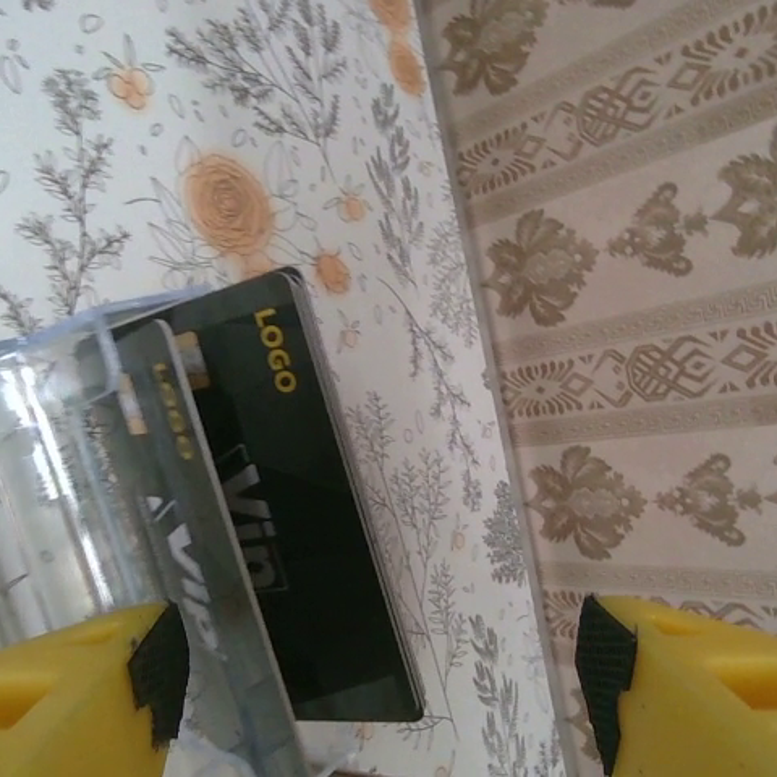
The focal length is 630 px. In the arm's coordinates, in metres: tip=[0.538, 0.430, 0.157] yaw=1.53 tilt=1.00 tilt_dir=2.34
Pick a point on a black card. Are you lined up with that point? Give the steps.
Black card: at (316, 536)
Spot straight below the gripper: (241, 611)
Offset right in the image ≈ 0.011 m
Offset up in the image ≈ 0.013 m
Image right, in the arm's axes = (cos(yaw), sin(yaw)) = (cos(1.53), sin(1.53)) = (0.041, 0.999)
Image up, in the arm's axes = (-sin(yaw), cos(yaw)) = (-0.999, 0.041)
Move = offset right · image right + offset up · image up = 0.011 · (0.041, 0.999) + 0.013 · (-0.999, 0.041) = (-0.013, 0.012) m
Goal = tip + move = (0.538, 0.430) + (-0.013, 0.012) = (0.525, 0.442) m
Distance to move = √((-0.013)² + 0.012²) = 0.018 m
Lined up (within 0.02 m)? 0.018 < 0.02, so yes
